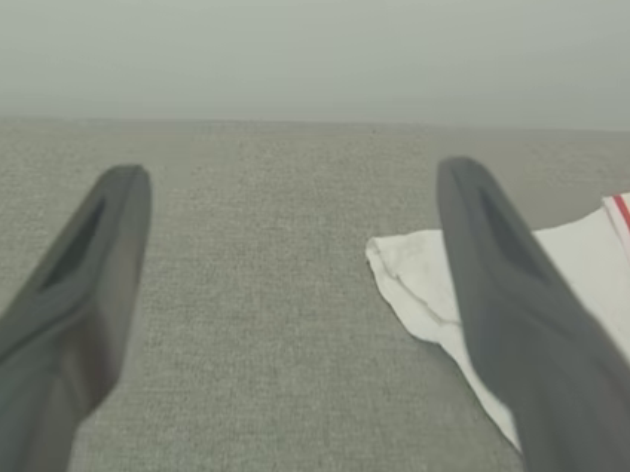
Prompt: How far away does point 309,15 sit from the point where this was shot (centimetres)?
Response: 57.1 centimetres

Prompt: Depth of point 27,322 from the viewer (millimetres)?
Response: 79 millimetres

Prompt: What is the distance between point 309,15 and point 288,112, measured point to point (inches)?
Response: 3.5 inches

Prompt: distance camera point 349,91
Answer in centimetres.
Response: 61.4 centimetres

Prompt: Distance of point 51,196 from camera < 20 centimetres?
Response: nope

